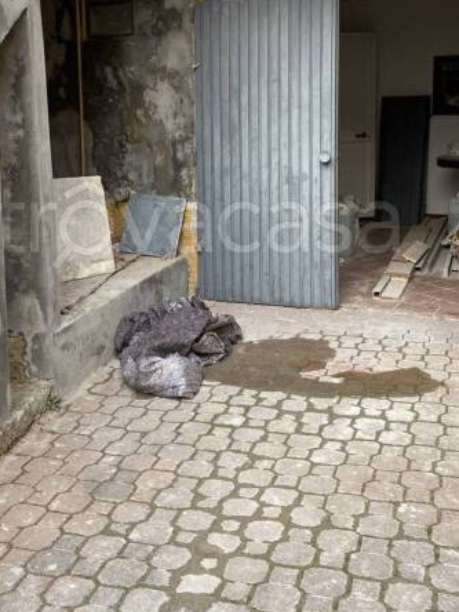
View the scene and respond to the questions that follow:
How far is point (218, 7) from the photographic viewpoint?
6.19 meters

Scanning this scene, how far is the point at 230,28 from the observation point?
20.3ft

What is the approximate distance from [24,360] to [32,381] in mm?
132

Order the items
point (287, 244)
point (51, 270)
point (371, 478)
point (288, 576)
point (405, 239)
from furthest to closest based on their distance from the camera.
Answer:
point (405, 239) → point (287, 244) → point (51, 270) → point (371, 478) → point (288, 576)

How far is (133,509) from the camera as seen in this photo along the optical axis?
11.5 feet

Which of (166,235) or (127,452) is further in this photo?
(166,235)

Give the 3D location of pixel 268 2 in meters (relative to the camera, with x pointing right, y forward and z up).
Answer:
(0.32, 6.04, 2.50)

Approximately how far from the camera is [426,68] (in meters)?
10.5

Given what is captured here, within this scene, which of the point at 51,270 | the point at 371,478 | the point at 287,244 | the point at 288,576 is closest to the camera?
the point at 288,576

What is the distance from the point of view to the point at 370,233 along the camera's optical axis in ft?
31.4

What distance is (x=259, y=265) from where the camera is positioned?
21.6ft

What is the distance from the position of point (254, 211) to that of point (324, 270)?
781 millimetres

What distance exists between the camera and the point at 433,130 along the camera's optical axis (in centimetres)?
1048

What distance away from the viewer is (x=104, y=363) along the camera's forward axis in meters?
5.25

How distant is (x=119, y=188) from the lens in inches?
272

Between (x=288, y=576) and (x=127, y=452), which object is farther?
(x=127, y=452)

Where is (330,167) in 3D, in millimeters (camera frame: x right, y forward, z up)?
(822, 6164, 1136)

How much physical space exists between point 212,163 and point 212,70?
31.2 inches

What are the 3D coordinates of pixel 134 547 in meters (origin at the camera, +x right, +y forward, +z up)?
(-0.39, 3.23, -0.99)

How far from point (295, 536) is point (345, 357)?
2243mm

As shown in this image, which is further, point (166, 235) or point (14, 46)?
point (166, 235)

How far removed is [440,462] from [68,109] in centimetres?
470

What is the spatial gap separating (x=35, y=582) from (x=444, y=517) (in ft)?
5.68
